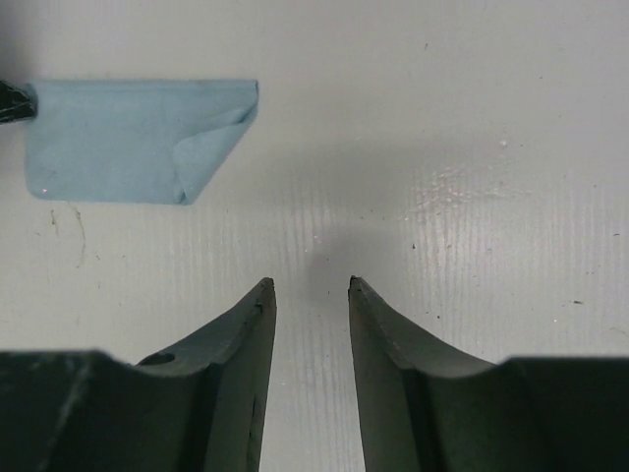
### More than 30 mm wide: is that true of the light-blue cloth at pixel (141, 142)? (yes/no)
yes

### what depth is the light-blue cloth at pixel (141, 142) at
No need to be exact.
22 cm

